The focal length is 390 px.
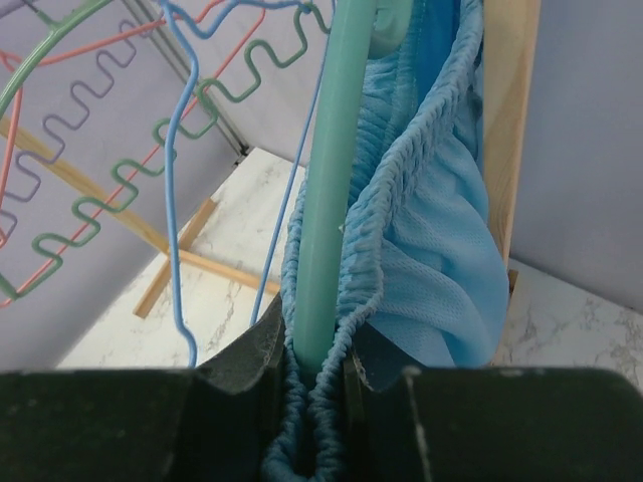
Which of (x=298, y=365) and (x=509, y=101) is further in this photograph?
(x=509, y=101)

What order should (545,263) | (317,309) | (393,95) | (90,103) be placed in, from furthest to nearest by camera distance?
(90,103), (545,263), (393,95), (317,309)

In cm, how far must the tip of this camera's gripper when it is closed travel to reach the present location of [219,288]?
59.9

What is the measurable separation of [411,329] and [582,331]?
1.488 ft

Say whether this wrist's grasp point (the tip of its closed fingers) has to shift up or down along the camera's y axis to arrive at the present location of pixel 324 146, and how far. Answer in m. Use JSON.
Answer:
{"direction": "up", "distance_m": 0.042}

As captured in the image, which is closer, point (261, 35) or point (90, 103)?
point (261, 35)

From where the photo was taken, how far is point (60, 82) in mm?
636

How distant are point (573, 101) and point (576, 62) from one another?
37 millimetres

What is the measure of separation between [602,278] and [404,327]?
0.462m

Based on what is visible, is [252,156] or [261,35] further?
[252,156]

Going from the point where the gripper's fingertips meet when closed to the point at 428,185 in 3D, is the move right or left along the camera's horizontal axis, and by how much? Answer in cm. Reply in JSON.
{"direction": "right", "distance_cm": 4.3}

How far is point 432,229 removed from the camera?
14.8 centimetres

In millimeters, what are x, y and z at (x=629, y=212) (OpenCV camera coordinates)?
(299, -29, 375)

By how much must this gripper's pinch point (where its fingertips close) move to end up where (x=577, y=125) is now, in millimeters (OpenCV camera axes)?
(226, -122, 189)

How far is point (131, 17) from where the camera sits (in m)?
0.676

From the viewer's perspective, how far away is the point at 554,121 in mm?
350

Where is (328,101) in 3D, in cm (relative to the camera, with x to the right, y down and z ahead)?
(0.2, -3.0, 8.5)

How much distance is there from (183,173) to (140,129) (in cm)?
13.5

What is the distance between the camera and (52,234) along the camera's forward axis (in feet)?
2.306

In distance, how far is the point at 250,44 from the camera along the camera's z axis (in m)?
0.579

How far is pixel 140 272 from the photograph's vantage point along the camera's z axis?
0.816 meters

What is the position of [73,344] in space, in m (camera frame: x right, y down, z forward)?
(-0.493, 0.207, 0.780)

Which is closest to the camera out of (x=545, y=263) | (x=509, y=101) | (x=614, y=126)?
(x=509, y=101)

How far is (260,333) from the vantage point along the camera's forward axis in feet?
0.323

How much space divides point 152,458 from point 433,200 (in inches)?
5.24

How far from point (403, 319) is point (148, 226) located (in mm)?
661

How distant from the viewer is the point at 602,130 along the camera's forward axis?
32.6 centimetres
